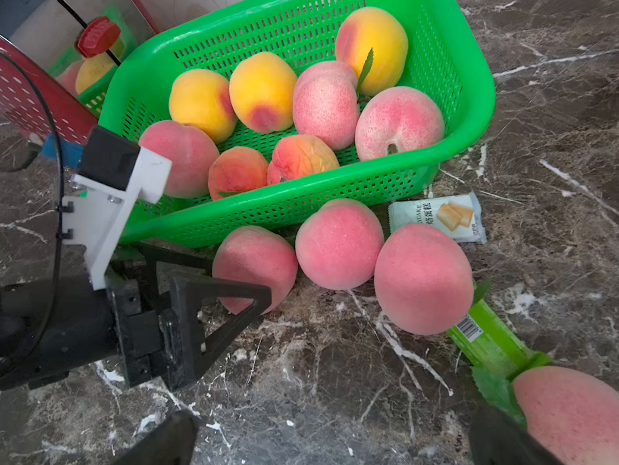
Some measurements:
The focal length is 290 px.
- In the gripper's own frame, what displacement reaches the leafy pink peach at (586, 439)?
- 13.4 centimetres to the right / 6.4 centimetres down / 3.7 centimetres forward
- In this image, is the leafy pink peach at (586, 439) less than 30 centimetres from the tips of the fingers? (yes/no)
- yes
